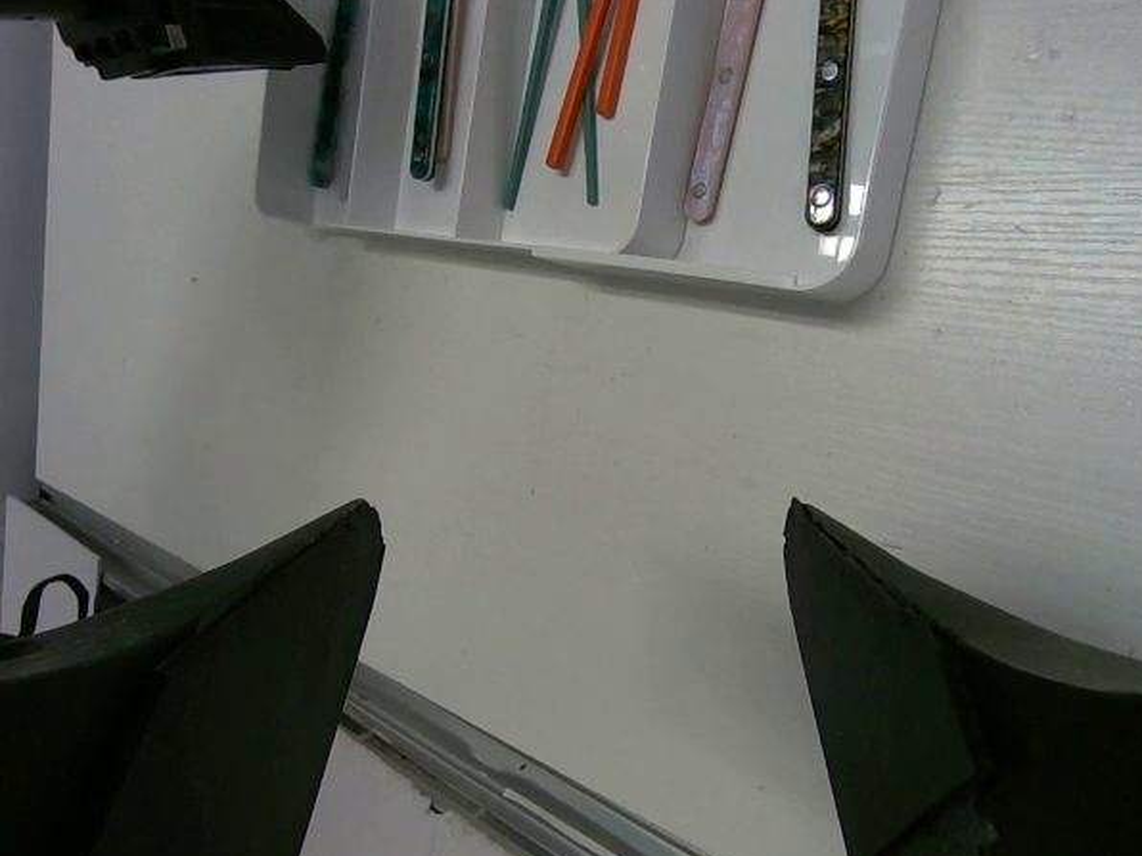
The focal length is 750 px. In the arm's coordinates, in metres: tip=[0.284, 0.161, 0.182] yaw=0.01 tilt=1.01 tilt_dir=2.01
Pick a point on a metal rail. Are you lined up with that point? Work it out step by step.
Metal rail: pixel (479, 749)
Spot straight below the gripper: (836, 478)
Offset right in the image ≈ -0.191 m
Offset up in the image ≈ -0.155 m
Image right, in the arm's axes = (cos(yaw), sin(yaw)) = (cos(0.01), sin(0.01)) = (1.000, 0.010)
Image up, in the arm's axes = (-sin(yaw), cos(yaw)) = (-0.010, 1.000)
Move = offset right × image right + offset up × image up = -0.191 × (1.000, 0.010) + (-0.155) × (-0.010, 1.000) = (-0.189, -0.157) m
Goal = tip + move = (0.284, 0.161) + (-0.189, -0.157) = (0.095, 0.004) m
Length of the move = √((-0.189)² + (-0.157)²) = 0.246 m
Lined up (within 0.02 m)? 0.246 ≥ 0.02, so no
